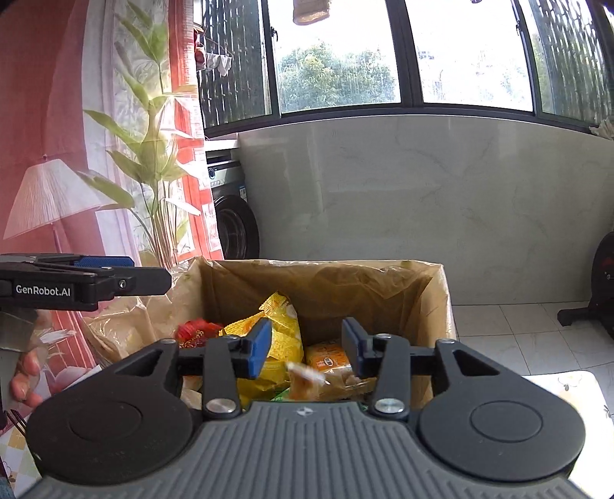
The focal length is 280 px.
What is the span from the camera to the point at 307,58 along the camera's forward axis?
4.246 feet

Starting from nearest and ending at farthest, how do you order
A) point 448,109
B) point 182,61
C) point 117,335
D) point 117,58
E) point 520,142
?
1. point 117,335
2. point 117,58
3. point 182,61
4. point 520,142
5. point 448,109

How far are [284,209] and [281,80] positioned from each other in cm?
73.2

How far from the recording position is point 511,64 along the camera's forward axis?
3.174 ft

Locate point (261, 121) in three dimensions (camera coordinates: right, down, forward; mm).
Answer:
(-234, -729, 1454)

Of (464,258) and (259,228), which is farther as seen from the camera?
(259,228)

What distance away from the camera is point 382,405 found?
5.6 centimetres

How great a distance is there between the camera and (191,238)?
766 mm

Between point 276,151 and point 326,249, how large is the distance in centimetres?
57.1

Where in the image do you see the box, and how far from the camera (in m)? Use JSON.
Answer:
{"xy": [441, 303], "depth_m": 0.202}

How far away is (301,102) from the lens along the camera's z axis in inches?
55.07

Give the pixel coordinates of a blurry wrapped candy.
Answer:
(307, 377)

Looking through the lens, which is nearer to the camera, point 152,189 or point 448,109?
point 152,189

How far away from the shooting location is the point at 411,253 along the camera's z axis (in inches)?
54.26

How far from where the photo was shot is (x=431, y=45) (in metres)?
1.085

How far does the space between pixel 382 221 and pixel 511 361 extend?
0.907m

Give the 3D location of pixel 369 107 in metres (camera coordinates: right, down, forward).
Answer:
(0.332, -0.744, 1.302)

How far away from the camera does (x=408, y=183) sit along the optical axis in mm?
1264

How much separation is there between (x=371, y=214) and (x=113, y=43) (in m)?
1.267
